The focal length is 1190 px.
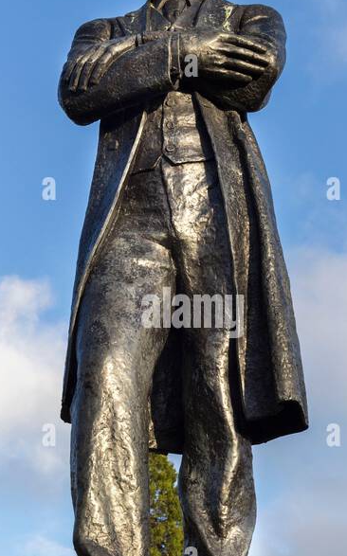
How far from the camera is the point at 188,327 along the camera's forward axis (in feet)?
14.7

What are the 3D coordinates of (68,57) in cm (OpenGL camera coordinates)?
(-42, 88, -484)

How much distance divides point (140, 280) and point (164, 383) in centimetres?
41

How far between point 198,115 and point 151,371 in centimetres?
107

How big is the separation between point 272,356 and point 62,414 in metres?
0.82

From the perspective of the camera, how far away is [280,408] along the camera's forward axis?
4296mm

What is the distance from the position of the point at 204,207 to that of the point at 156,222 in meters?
0.19

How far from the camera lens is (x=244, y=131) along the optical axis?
4.81m

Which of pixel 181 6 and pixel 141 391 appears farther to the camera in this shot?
pixel 181 6

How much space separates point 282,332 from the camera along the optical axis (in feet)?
14.4

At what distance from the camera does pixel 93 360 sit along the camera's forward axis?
4187mm

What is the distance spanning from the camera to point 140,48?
183 inches

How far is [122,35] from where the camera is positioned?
498cm

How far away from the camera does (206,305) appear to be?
446cm

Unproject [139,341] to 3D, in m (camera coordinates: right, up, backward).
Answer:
(-0.12, -0.23, -4.27)

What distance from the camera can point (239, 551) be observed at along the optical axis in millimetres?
4164

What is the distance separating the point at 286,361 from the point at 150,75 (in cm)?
120

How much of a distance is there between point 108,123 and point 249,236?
2.46 feet

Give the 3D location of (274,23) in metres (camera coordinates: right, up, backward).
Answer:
(0.41, 1.03, -4.89)

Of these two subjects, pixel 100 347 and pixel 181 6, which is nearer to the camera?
pixel 100 347
